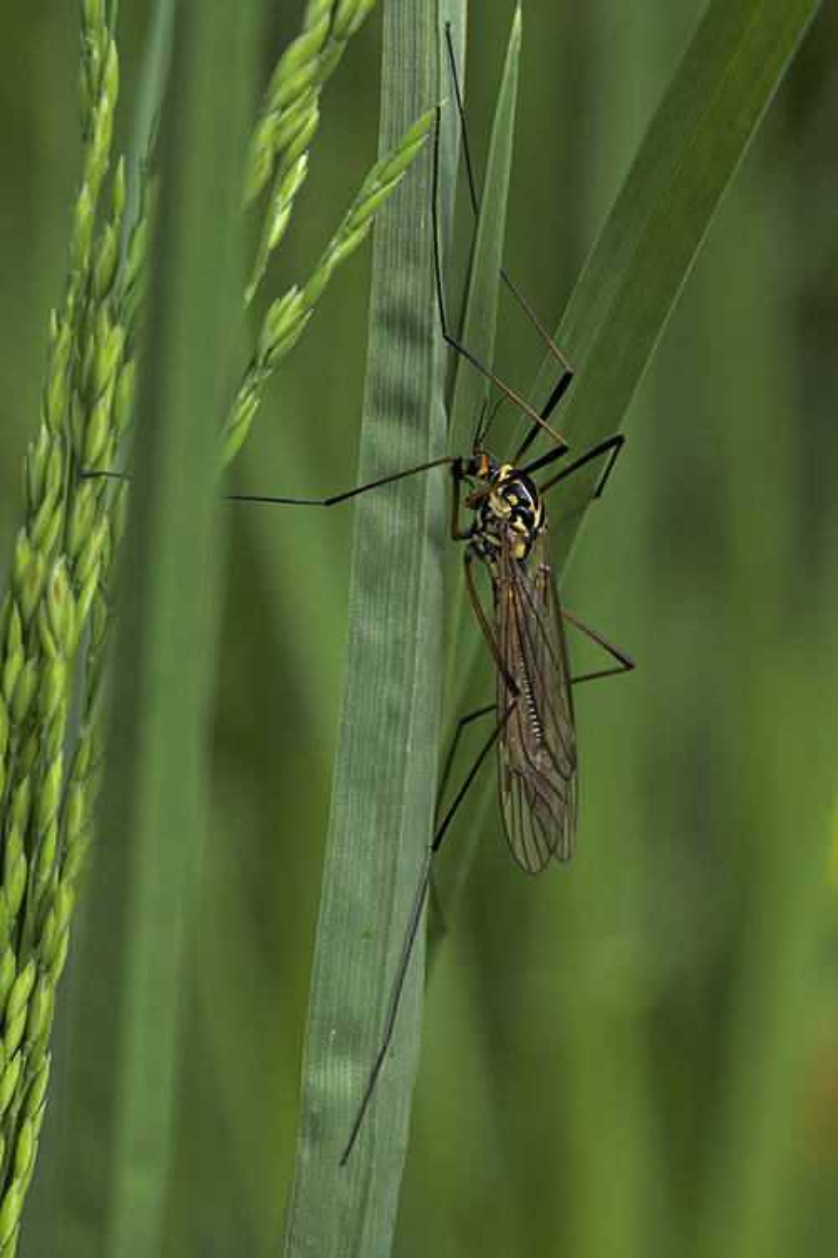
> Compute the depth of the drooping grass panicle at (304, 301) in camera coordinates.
About 5.2 cm.
